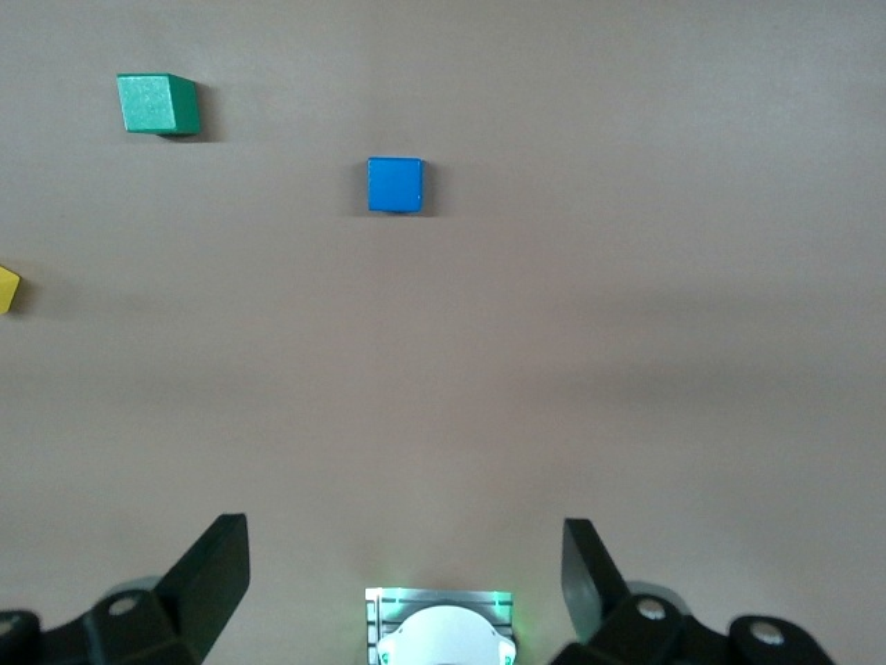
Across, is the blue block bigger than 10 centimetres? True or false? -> false
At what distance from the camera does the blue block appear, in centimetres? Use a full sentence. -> From where the picture was taken, the blue block is about 51.2 centimetres away.
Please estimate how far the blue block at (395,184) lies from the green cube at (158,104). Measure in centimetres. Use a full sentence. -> The distance from the blue block to the green cube is 22.8 centimetres.
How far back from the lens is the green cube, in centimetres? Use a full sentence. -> The z-distance from the camera to the green cube is 48.9 centimetres.
